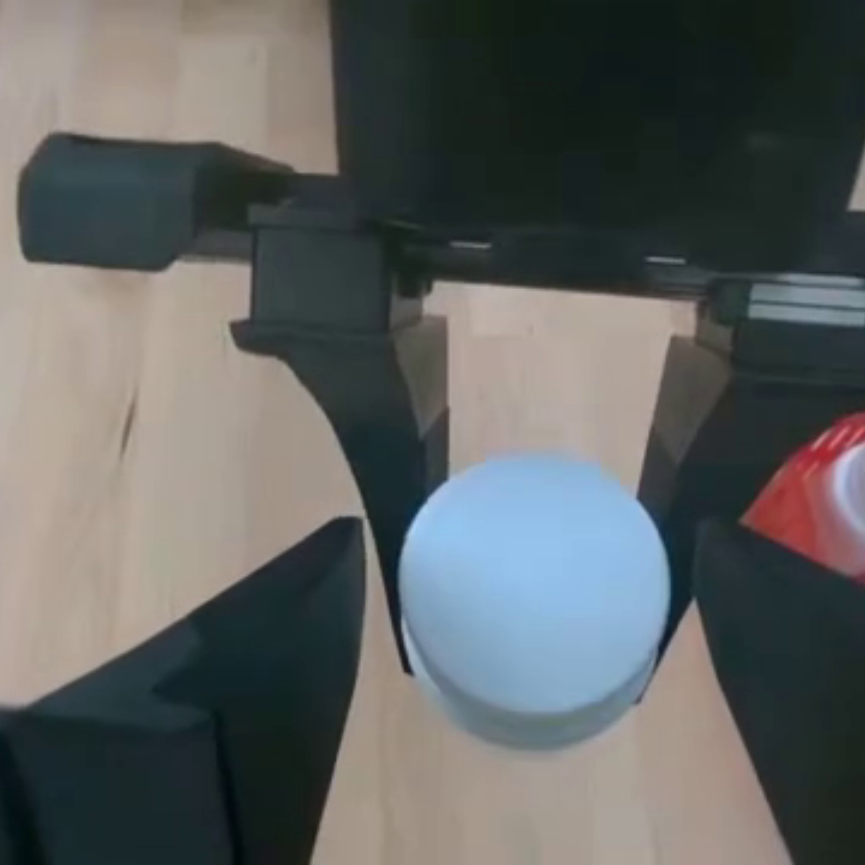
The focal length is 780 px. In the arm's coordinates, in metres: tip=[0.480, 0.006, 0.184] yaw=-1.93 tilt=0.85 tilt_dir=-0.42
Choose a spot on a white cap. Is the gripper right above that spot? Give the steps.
White cap: at (534, 575)
Where the gripper would land: (521, 564)
Gap right in the picture ≈ 0.001 m
Gap up in the picture ≈ -0.003 m
Picture right, in the arm's axes = (cos(yaw), sin(yaw)) = (cos(-1.93), sin(-1.93)) = (-0.352, -0.936)
Picture up, in the arm's axes = (-sin(yaw), cos(yaw)) = (0.936, -0.352)
Move = gap right × picture right + gap up × picture up = 0.001 × (-0.352, -0.936) + (-0.003) × (0.936, -0.352) = (-0.003, 0.000) m
Goal = tip + move = (0.480, 0.006) + (-0.003, 0.000) = (0.477, 0.006) m
Distance to move = √((-0.003)² + 0.000²) = 0.003 m
Lined up (within 0.02 m)? 0.003 < 0.02, so yes
